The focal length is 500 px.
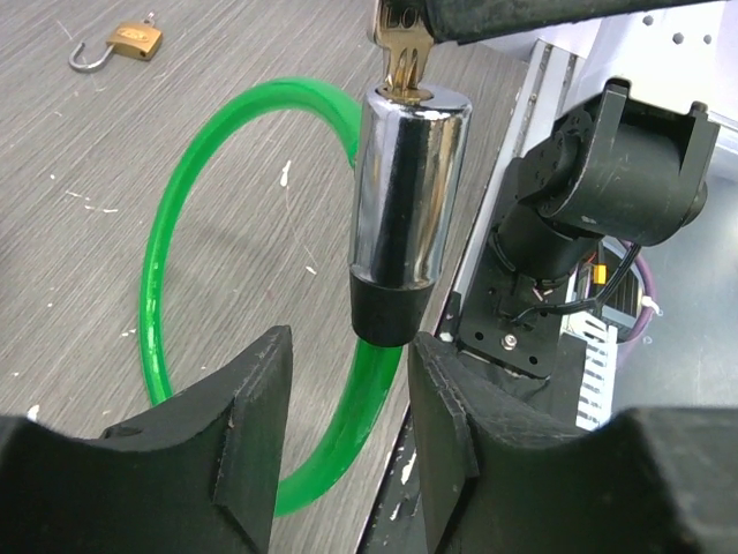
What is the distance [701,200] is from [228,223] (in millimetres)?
296

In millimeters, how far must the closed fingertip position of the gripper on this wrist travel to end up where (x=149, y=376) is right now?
178

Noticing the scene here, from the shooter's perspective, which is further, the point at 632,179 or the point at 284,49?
the point at 284,49

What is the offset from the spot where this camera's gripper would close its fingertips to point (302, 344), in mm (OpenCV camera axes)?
(-36, 25, 172)

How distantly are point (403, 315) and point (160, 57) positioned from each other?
1.393 ft

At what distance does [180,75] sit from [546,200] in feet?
1.055

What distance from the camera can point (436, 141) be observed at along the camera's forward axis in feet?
0.290

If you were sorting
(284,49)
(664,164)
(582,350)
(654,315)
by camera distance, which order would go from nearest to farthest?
1. (664,164)
2. (582,350)
3. (654,315)
4. (284,49)

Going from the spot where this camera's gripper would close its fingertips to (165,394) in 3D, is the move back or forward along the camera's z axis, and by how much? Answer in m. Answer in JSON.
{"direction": "forward", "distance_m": 0.127}

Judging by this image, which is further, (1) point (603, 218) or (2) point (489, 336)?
(2) point (489, 336)

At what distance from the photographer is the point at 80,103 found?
1.262 ft

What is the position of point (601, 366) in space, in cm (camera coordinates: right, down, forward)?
(16.6, 6.4, 35.8)

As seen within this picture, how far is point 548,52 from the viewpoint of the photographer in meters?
0.563

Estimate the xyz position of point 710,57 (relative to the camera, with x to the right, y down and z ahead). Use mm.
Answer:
(183, -118, 269)

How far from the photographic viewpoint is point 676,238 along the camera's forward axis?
445 millimetres

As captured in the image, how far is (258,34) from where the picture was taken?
474 millimetres

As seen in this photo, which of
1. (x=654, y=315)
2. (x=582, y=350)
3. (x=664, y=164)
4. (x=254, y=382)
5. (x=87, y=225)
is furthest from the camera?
(x=654, y=315)

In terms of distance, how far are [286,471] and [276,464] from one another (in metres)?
0.179

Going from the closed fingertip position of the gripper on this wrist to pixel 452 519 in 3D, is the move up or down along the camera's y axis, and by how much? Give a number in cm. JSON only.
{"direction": "down", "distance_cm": 2.0}

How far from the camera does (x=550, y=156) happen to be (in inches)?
11.58

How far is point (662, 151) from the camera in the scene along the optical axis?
0.268 m

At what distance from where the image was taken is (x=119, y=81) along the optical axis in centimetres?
40.5

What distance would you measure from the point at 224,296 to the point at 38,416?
12.3 centimetres

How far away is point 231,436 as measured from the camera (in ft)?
0.252

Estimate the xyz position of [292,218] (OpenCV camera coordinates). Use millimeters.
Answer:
(-57, -43, 371)

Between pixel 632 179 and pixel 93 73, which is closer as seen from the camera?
pixel 632 179

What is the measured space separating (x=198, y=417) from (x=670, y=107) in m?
0.290
